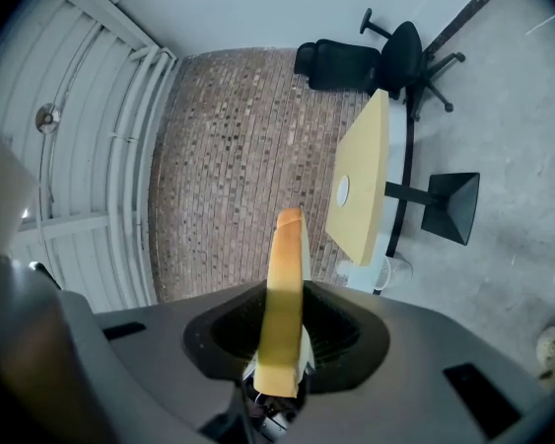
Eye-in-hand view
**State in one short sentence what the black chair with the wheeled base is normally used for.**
It is normally used for sitting on, usually at a desk or table.

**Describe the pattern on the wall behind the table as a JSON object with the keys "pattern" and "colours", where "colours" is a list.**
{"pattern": "rows of exposed bricks with visible mortar lines", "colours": ["brown", "reddish-brown", "grey"]}

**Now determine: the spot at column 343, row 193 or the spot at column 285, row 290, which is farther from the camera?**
the spot at column 343, row 193

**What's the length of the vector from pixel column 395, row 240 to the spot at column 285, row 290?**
58.7 inches

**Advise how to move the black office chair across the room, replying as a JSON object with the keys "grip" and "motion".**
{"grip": "hold it firmly by the backrest", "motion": "push it slowly so it rolls on its casters"}

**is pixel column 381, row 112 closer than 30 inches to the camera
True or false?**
true

